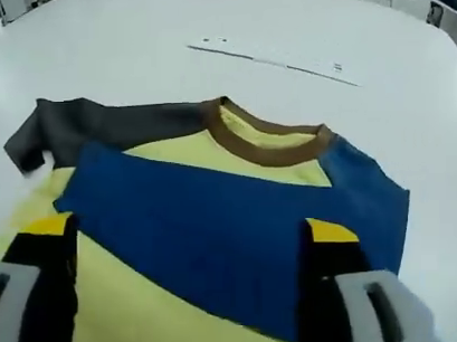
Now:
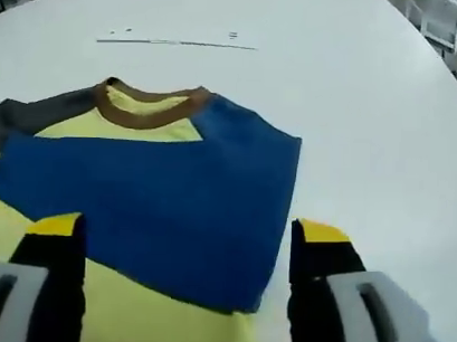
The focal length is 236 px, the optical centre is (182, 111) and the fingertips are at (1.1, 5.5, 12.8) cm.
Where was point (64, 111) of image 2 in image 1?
[163, 127]
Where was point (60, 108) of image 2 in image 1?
[158, 123]
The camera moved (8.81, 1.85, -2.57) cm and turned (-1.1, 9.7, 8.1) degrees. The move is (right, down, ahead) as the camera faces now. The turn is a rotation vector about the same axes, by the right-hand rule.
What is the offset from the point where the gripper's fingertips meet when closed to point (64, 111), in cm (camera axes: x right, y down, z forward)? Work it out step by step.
Same point in image 1: (163, 127)
Lens distortion: too large to triangulate
Depth by eye ≈ 27.5 cm
Right of the camera ≈ -15.2 cm
Down from the camera ≈ 0.0 cm
From the fingertips = (right, down, depth) − fingertips = (-15.2, 0.0, 27.5) − (1.1, 5.5, 12.8) = (-16.3, -5.5, 14.7) cm
Between the fingers? no
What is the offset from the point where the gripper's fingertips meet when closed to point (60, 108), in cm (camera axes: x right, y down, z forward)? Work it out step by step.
Same point in image 1: (158, 123)
Lens distortion: too large to triangulate
Depth by eye ≈ 27.9 cm
Right of the camera ≈ -15.9 cm
Down from the camera ≈ -0.3 cm
From the fingertips = (right, down, depth) − fingertips = (-15.9, -0.3, 27.9) − (1.1, 5.5, 12.8) = (-17.0, -5.8, 15.1) cm
Between the fingers? no
